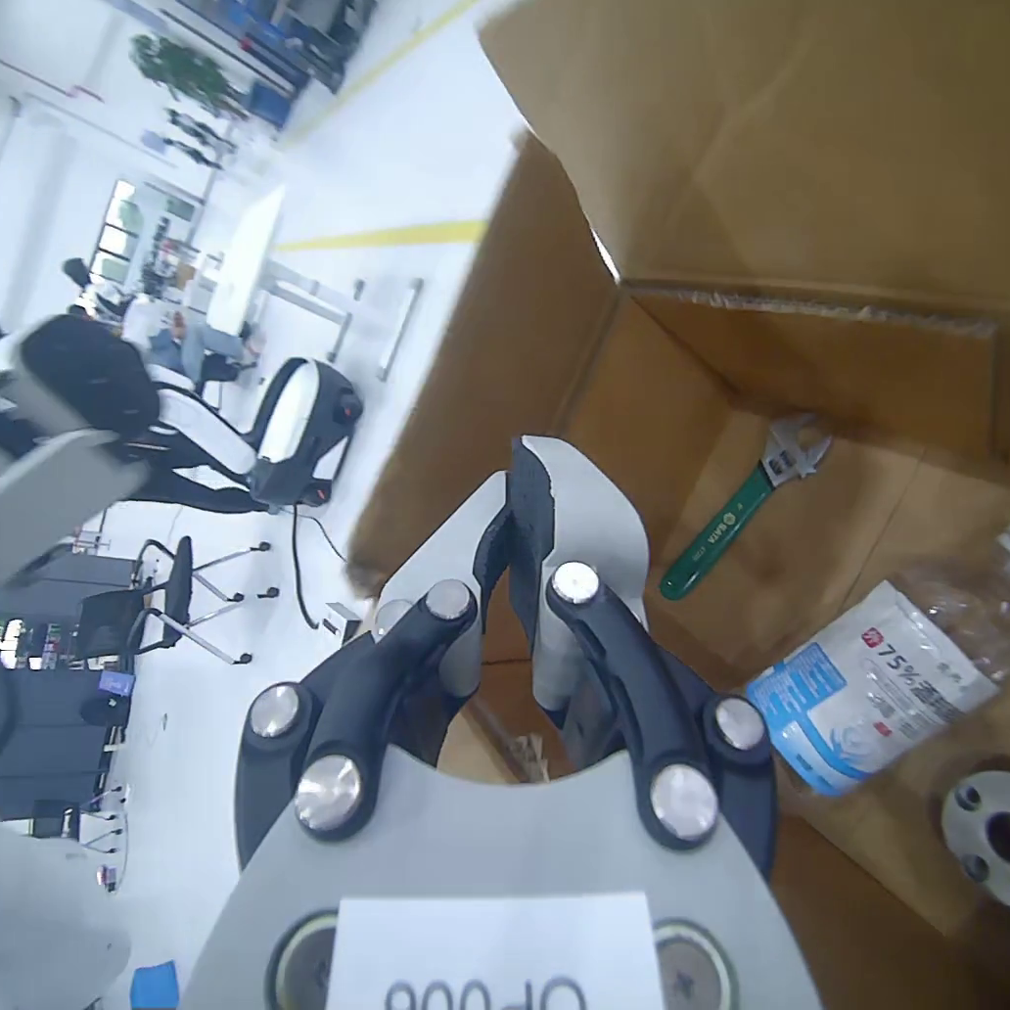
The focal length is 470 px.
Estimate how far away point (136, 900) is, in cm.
299.7
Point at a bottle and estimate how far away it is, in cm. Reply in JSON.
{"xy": [890, 681], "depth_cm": 19.1}
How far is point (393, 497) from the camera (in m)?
0.167
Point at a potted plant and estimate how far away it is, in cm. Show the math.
Position in the image: (175, 71)
Edge pixels: (131, 44), (238, 100)
Size in pixels = √((238 − 131)² + (100 − 44)²) = 121 px
Real size ≈ 103.8 cm
Depth = focal length × real size / size in pixels = 470 × 103.8 / 121 = 403.2 cm
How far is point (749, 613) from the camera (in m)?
0.295
